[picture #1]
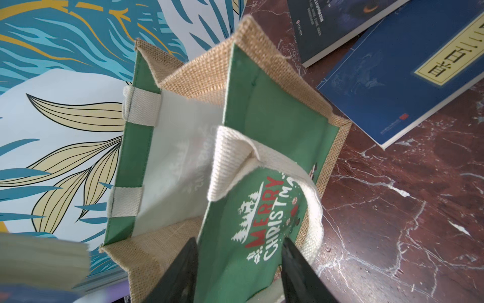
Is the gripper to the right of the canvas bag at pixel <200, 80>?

yep

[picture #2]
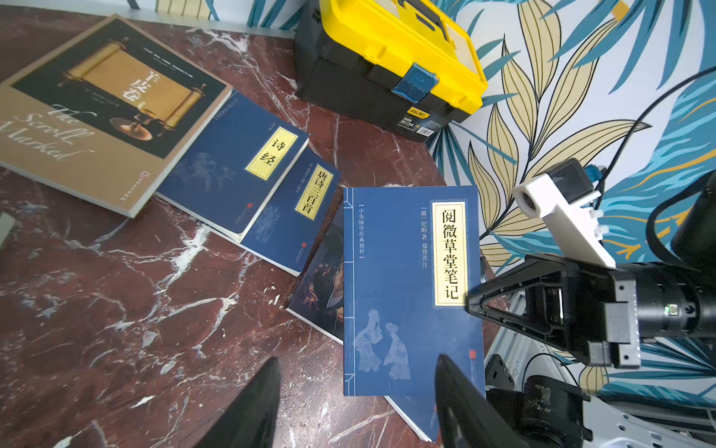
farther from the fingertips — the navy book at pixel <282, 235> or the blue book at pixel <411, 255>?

the navy book

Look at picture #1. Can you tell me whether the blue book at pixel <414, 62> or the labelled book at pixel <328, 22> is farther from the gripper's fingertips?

the labelled book

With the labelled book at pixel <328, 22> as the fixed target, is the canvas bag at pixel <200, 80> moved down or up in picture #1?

up

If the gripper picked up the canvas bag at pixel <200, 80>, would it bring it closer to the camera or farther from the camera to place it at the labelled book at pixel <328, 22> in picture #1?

farther

